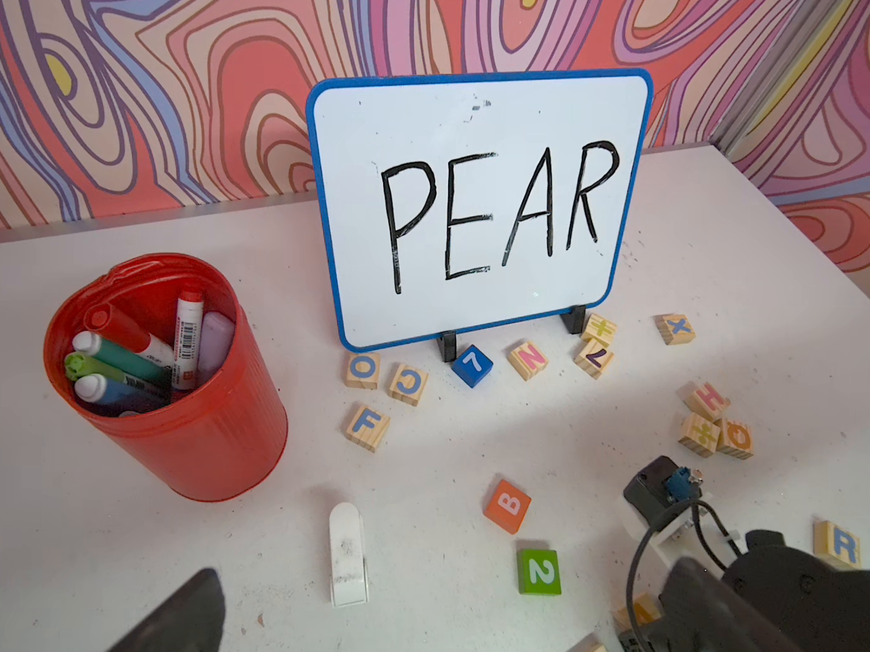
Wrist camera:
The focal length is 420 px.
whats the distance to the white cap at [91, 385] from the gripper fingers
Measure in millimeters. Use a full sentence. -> The white cap at [91, 385] is located 237 millimeters from the end effector's fingertips.
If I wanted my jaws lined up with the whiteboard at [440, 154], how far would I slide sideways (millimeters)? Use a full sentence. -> The sideways correction needed to align the end effector with the whiteboard at [440, 154] is 11 millimeters right.
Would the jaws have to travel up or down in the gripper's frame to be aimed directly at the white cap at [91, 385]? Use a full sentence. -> In the tool frame, pointing straight at the white cap at [91, 385] requires the gripper to move down.
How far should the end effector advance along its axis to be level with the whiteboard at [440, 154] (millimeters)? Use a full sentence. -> In the gripper's forward direction, the gap from the tips to the whiteboard at [440, 154] measures 314 millimeters.
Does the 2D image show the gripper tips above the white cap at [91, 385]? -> No.
